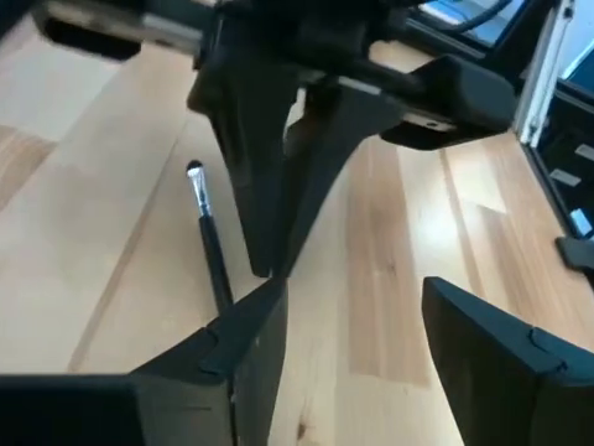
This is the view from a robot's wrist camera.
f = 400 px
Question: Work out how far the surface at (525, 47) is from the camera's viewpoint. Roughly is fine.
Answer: 409 millimetres

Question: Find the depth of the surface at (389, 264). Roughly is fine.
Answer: 207 millimetres

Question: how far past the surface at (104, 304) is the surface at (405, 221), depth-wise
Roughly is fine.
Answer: 89 millimetres

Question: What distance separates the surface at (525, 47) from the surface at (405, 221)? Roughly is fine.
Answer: 311 millimetres

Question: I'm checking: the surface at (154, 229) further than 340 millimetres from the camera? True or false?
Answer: false

